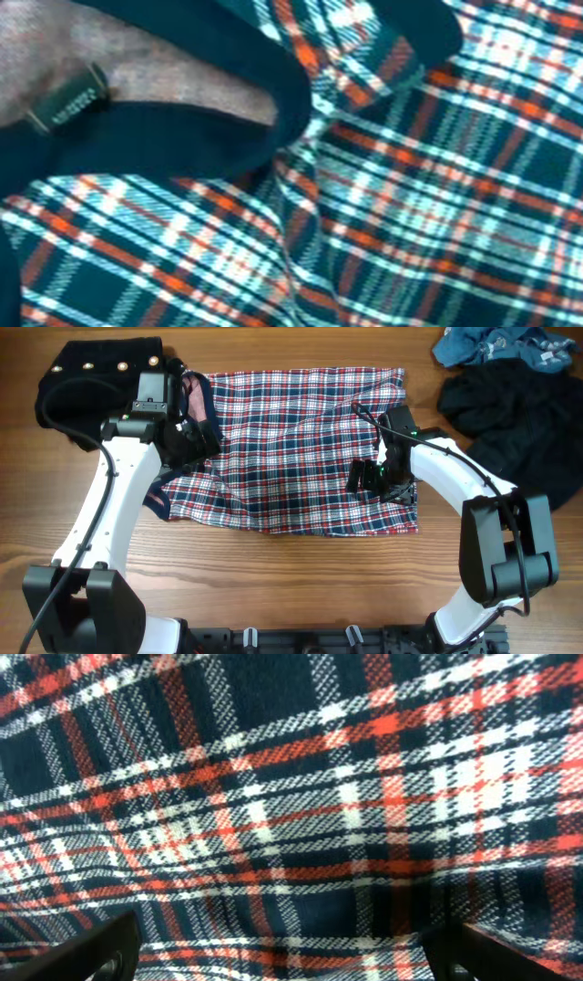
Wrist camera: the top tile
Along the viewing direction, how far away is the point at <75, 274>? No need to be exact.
about 8 inches
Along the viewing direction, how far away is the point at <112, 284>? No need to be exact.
about 8 inches
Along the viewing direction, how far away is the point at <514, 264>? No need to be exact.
about 9 inches
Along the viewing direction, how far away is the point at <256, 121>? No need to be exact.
about 8 inches
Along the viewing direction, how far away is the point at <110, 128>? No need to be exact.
about 8 inches
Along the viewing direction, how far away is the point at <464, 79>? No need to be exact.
about 9 inches
